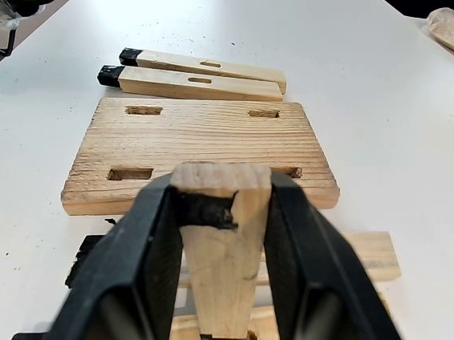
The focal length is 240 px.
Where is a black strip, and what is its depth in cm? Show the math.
Location: (108, 75)
Edge pixels: (108, 86), (111, 66)
Apparent size = √((111 − 108)² + (86 − 66)²) = 20 px
Physical size ≈ 2.7 cm
Distance from the camera = focal length × physical size / apparent size = 240 × 2.7 / 20 = 32.4 cm
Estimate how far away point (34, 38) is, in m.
0.386
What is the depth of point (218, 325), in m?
0.117
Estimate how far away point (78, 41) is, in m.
0.389
